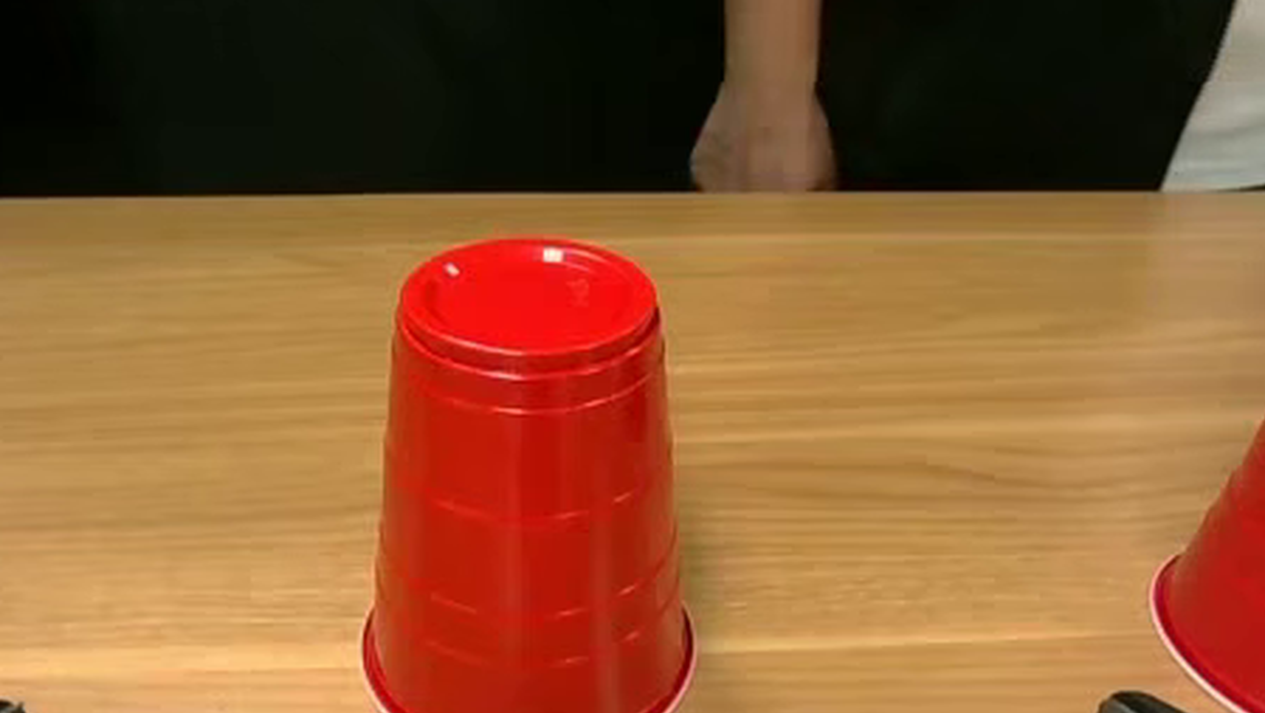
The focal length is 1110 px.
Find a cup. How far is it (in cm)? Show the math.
Location: (528, 638)
Opposite edges: (384, 504), (671, 504)
Size in pixels = 671 − 384 = 287 px
True size ≈ 7.0 cm
Distance from the camera = focal length × true size ÷ size in pixels = 1110 × 7.0 ÷ 287 = 27.1 cm
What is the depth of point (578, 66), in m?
0.652
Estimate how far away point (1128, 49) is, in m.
0.614
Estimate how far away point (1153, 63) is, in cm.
61.9
